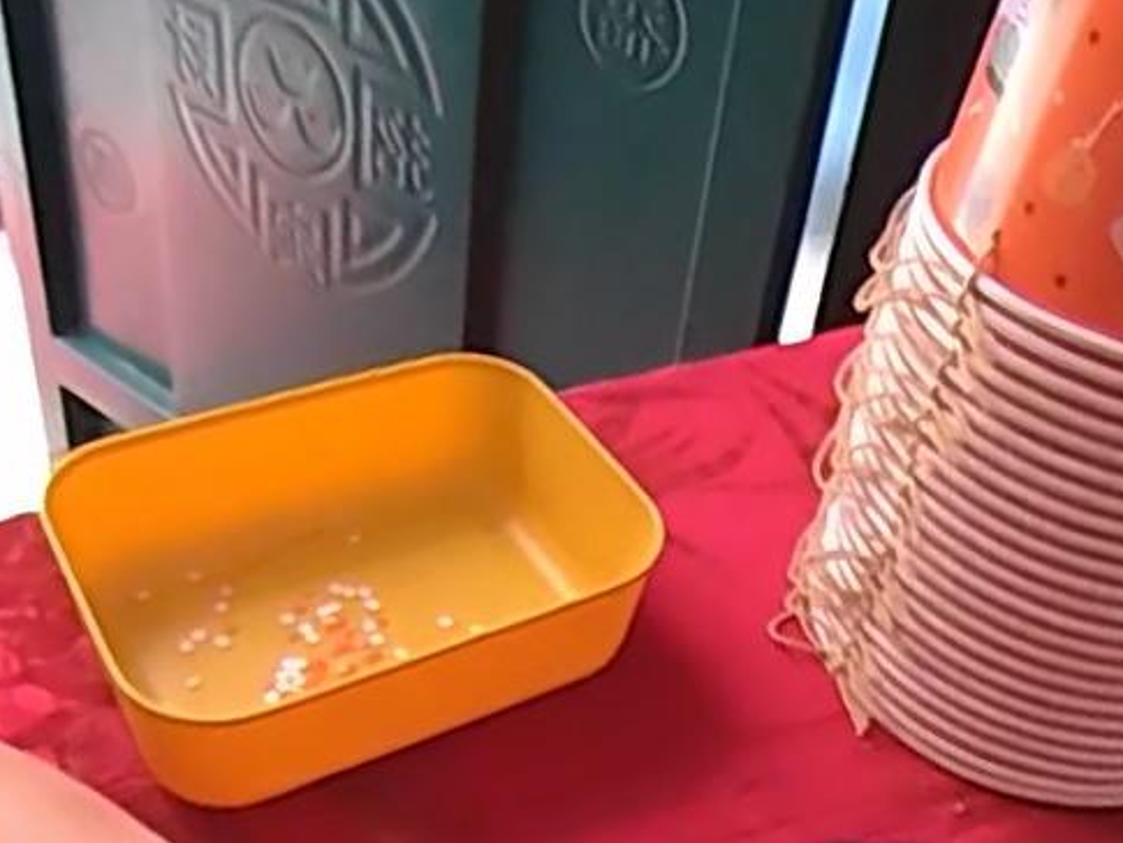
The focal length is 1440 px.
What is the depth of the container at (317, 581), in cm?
50.1
